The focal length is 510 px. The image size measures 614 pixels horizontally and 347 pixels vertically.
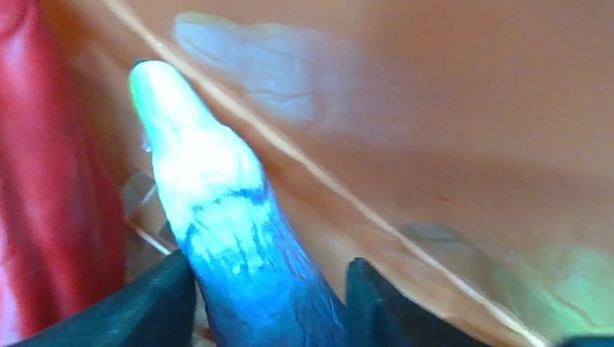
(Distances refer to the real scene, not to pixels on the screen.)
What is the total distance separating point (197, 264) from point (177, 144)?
0.096 feet

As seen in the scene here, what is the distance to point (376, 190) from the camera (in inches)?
6.77

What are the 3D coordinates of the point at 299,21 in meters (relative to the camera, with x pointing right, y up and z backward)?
(-0.002, 0.045, -0.152)

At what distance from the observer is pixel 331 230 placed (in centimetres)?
16.4

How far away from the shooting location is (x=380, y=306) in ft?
0.331

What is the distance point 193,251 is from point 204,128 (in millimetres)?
30

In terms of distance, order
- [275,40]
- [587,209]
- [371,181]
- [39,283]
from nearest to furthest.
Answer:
[39,283] < [275,40] < [371,181] < [587,209]

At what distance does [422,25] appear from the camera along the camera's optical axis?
0.568 ft

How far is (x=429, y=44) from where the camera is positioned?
17.5cm

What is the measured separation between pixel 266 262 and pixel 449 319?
8.8 cm

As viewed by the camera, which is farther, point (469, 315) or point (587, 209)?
point (587, 209)

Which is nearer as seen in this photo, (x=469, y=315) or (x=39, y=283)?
(x=39, y=283)

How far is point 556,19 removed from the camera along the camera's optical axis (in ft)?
0.644

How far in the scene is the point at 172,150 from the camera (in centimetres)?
11.8

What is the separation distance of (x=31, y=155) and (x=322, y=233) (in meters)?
0.090

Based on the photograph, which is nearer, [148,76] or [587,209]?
[148,76]

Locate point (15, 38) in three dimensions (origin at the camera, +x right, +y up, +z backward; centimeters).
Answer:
(-5.8, 2.7, -10.0)

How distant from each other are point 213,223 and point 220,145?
19 mm

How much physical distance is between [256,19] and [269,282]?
75 mm

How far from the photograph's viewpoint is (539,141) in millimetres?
194

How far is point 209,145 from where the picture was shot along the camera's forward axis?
0.120 metres

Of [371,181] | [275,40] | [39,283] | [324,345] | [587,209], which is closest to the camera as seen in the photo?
[39,283]

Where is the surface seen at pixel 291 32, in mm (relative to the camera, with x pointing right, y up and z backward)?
(-5, 41, -152)
